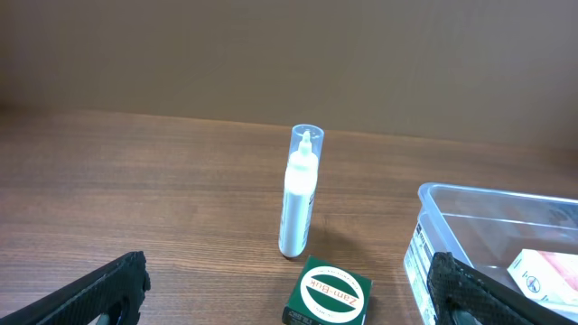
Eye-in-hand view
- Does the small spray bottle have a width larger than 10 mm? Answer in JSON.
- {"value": true}
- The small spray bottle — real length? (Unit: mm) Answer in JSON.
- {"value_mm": 142}
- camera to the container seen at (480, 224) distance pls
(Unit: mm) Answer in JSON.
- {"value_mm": 308}
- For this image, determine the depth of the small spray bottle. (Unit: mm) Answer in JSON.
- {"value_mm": 271}
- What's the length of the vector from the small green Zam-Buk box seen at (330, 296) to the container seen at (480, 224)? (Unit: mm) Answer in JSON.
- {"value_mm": 184}
